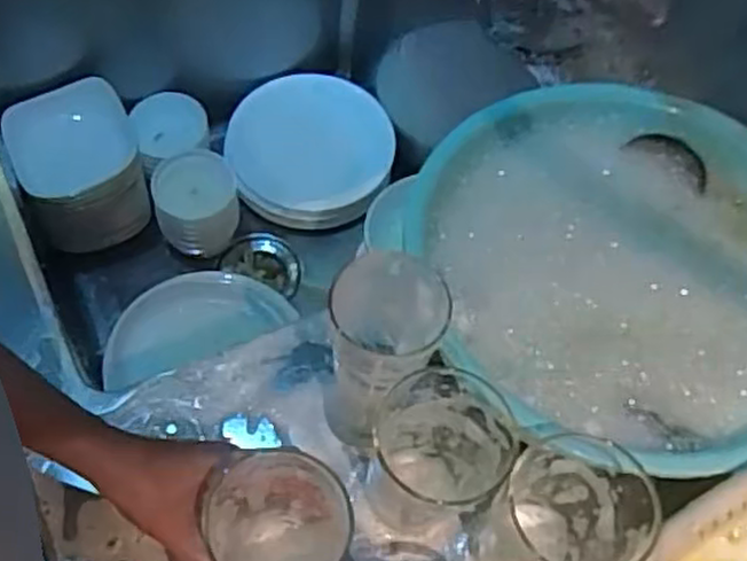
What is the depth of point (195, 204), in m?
1.039
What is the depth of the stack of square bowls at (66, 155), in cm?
104.9
